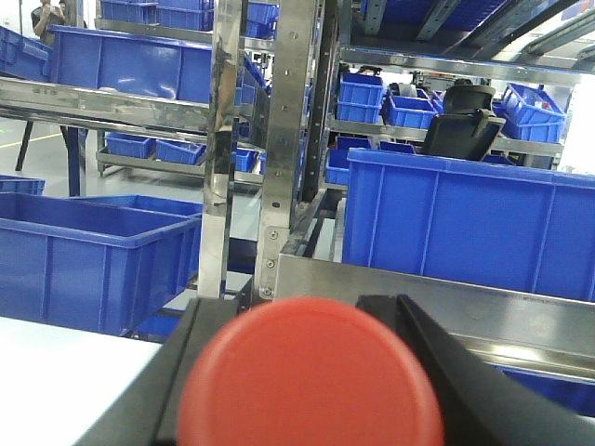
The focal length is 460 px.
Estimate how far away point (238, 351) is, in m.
0.08
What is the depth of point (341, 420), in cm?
6.9
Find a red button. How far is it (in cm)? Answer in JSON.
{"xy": [300, 372], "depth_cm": 7.4}
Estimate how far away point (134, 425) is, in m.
0.07
